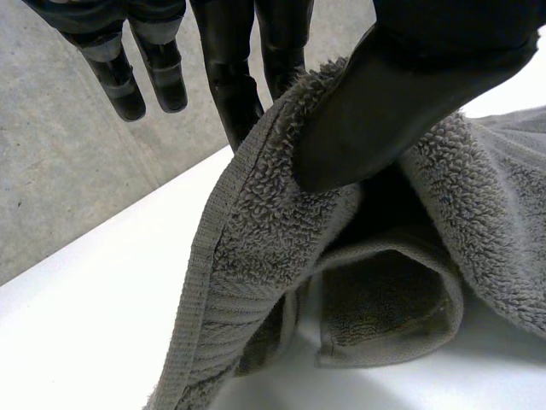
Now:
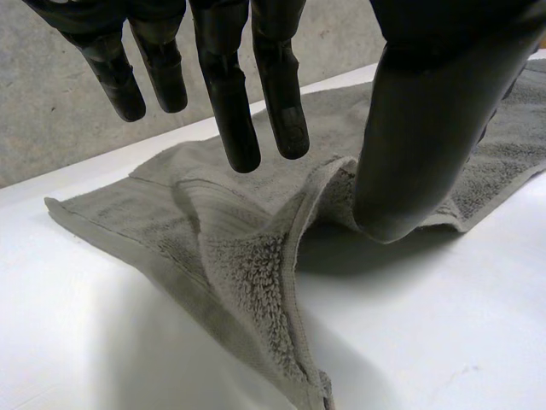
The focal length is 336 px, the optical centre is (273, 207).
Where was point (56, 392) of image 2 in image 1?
out of view
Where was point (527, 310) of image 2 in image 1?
out of view
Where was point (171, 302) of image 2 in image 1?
out of view
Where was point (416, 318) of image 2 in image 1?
out of view
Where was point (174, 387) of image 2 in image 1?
out of view
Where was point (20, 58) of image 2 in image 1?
out of view
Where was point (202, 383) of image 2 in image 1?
out of view
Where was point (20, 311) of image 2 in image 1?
out of view
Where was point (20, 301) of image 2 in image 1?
out of view
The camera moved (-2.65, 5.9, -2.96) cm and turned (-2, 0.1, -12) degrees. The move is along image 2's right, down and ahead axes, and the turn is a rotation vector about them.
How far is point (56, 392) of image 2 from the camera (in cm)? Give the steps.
In image 1: out of view, so can't triangulate
Depth ≈ 16.9 cm
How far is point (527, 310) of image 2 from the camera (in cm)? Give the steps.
In image 1: out of view, so can't triangulate
Depth ≈ 15.8 cm
